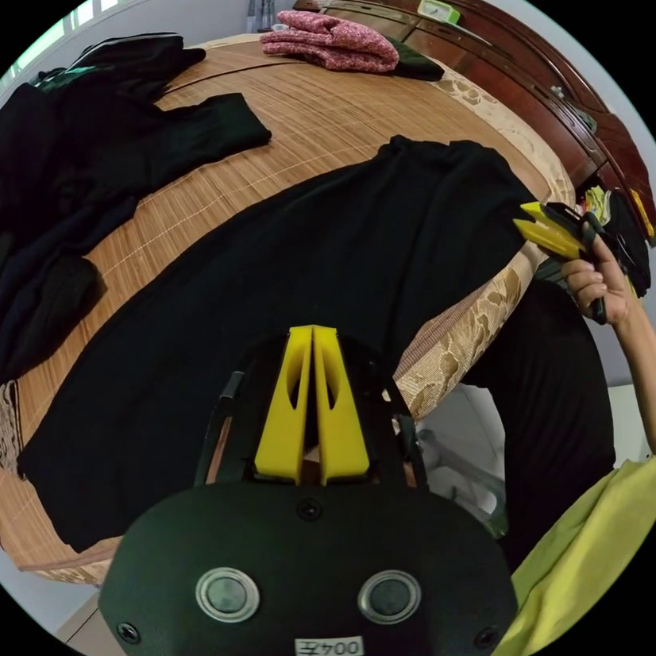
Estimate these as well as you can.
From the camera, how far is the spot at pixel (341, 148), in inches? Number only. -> 12.9
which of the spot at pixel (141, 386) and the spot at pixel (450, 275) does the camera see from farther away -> spot at pixel (450, 275)
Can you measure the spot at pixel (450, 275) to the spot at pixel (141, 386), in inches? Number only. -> 16.0
